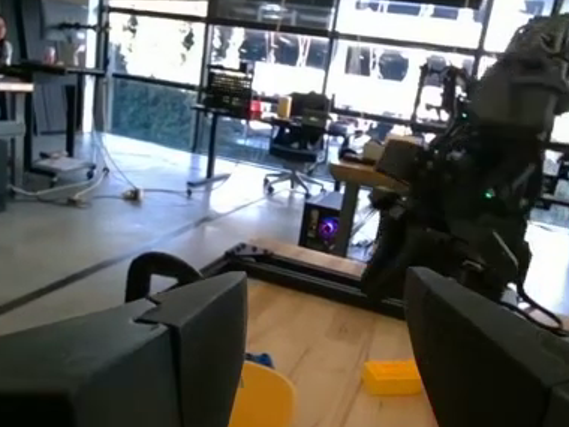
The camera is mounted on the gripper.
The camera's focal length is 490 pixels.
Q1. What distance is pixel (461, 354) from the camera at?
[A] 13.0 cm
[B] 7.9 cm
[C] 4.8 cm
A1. B

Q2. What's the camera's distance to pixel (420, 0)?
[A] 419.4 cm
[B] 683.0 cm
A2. A

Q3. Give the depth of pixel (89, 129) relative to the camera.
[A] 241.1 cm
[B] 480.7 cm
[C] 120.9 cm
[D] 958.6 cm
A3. B

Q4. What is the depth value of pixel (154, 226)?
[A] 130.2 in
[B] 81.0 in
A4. A

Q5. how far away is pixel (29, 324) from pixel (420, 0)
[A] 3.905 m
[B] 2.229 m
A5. A

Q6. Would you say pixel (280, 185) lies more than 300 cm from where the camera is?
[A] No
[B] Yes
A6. B

